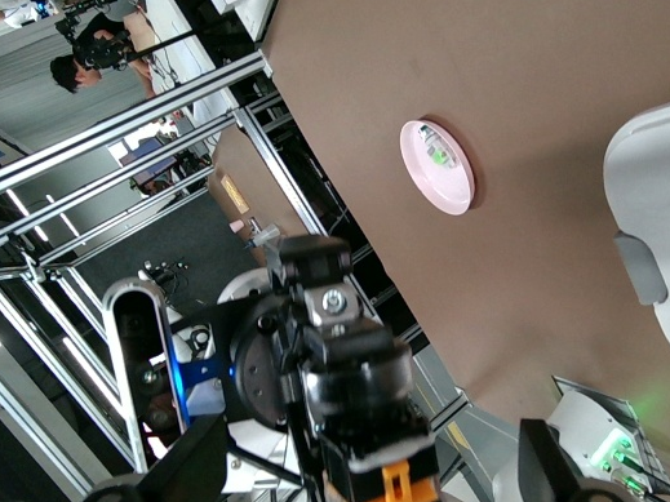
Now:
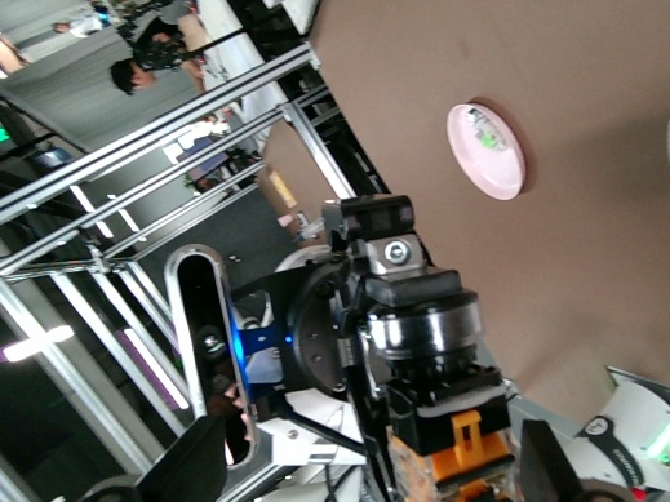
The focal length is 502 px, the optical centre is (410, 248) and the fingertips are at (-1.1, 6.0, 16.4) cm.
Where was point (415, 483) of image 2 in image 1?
out of view
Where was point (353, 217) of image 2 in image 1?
[291, 264]
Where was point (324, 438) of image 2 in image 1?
[266, 471]
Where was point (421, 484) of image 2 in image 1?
out of view
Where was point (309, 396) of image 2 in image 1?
[252, 427]
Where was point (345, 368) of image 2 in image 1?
[286, 404]
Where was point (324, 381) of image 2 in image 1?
[266, 415]
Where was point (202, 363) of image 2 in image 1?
[138, 397]
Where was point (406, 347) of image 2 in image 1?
[339, 401]
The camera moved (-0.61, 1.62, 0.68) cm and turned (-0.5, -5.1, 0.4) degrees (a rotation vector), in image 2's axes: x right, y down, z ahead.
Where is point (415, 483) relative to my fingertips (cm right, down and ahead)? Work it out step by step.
Same point in image 1: out of view, so can't triangulate
Depth by eye ≈ 14.9 cm
Right of the camera = (x − centre x) × depth ÷ focal length = (415 − 410) × 14.9 ÷ 502 = 0.1 cm
Down from the camera = (y − centre y) × depth ÷ focal length = (483 − 248) × 14.9 ÷ 502 = 7.0 cm
Offset = (right, down, depth) − fingertips = (0.1, 7.0, 14.9) − (-1.1, 6.0, 16.4) = (1.2, 1.0, -1.5) cm
If I closed now, would that point be between the fingertips? yes
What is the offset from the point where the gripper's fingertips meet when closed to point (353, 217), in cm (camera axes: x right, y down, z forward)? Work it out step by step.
Same point in image 1: (291, 264)
Lens distortion: small
With the camera's turn undone = (291, 264) rotated by (0.5, 5.1, -0.4) degrees = (337, 260)
Shift in y = 260 − 217 = 43 px
Pixels from centre = 260 − 248 = 12 px
Depth = (focal length × move down − pixels from centre × move ahead) ÷ shift = (502 × 1.62 − 12 × 0.68) ÷ 43 = (813.24 − 8.16) ÷ 43 = 805.08 ÷ 43 = 18.7 cm
Right of the camera = (x − centre x) × depth ÷ focal length = (353 − 410) × 18.7 ÷ 502 = -2.1 cm
Down from the camera = (y − centre y) × depth ÷ focal length = (217 − 248) × 18.7 ÷ 502 = -1.2 cm
Offset = (right, down, depth) − fingertips = (-2.1, -1.2, 18.7) − (-1.1, 6.0, 16.4) = (-1.0, -7.2, 2.3) cm
If I closed now, would that point be between the fingertips? no
